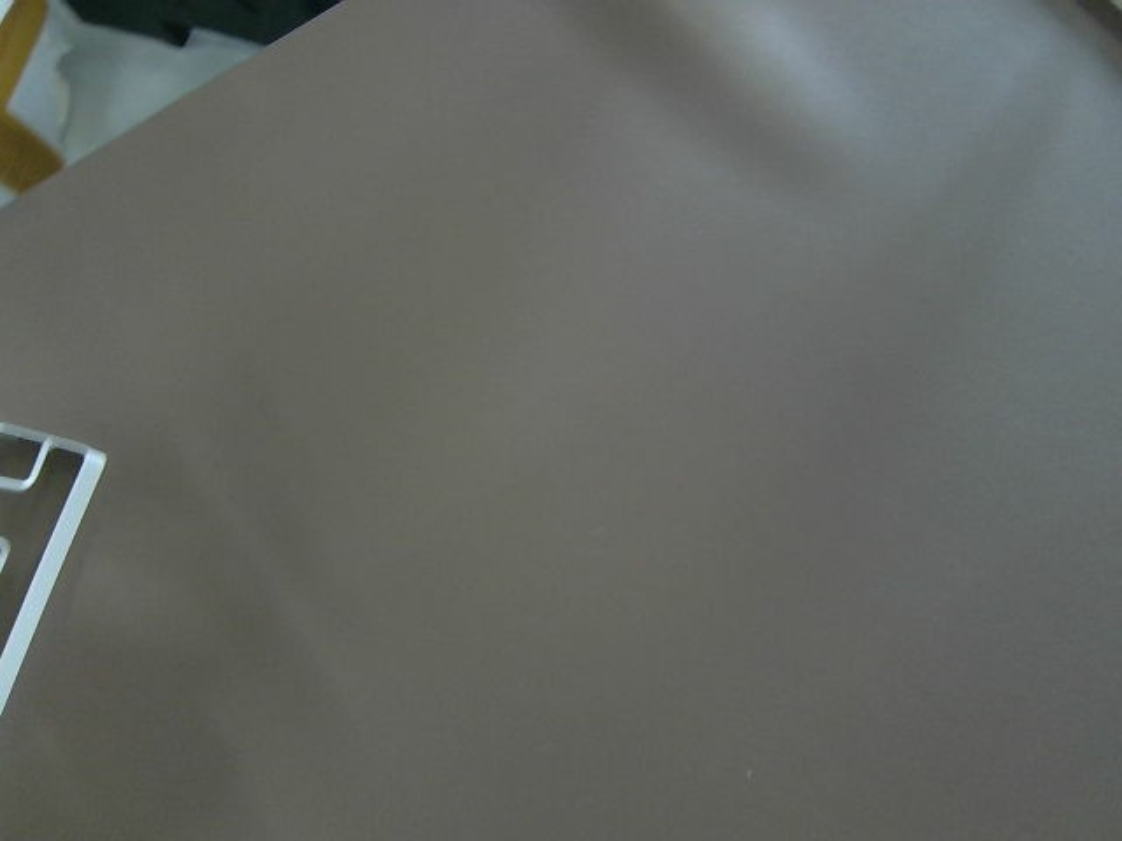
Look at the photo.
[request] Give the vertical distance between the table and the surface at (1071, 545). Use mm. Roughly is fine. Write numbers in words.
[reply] zero millimetres
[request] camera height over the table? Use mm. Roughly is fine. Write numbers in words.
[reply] three hundred eighty-three millimetres
